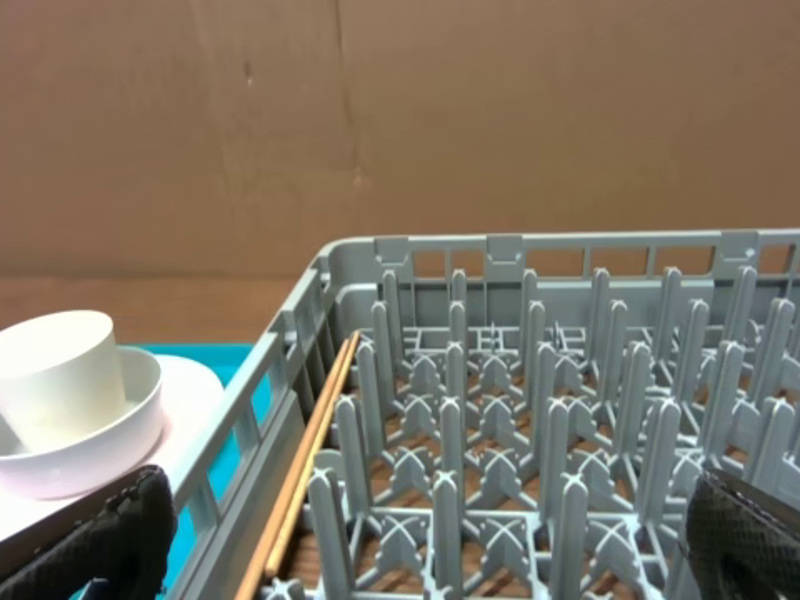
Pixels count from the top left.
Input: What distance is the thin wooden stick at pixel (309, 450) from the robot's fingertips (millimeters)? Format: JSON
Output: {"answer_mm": 256}
